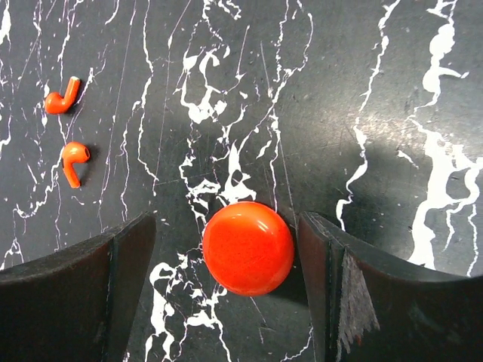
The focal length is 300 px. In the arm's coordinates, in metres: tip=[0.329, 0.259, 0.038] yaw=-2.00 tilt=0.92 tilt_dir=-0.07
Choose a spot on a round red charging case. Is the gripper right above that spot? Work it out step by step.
Round red charging case: pixel (247, 247)
Where the gripper would land: (226, 216)
Offset right in the image: about 0.011 m
Offset up in the image: about -0.015 m
Image right, in the arm's axes = (cos(yaw), sin(yaw)) = (cos(-2.00), sin(-2.00)) = (-0.416, -0.909)
Image up, in the arm's axes = (-sin(yaw), cos(yaw)) = (0.909, -0.416)
Move = offset right * image right + offset up * image up = 0.011 * (-0.416, -0.909) + (-0.015) * (0.909, -0.416) = (-0.018, -0.004) m
Target = tip + move = (0.329, 0.259) + (-0.018, -0.004) = (0.311, 0.255) m
Length of the move = sqrt((-0.018)^2 + (-0.004)^2) = 0.018 m
Lined up (within 0.02 m)? 0.018 < 0.02, so yes
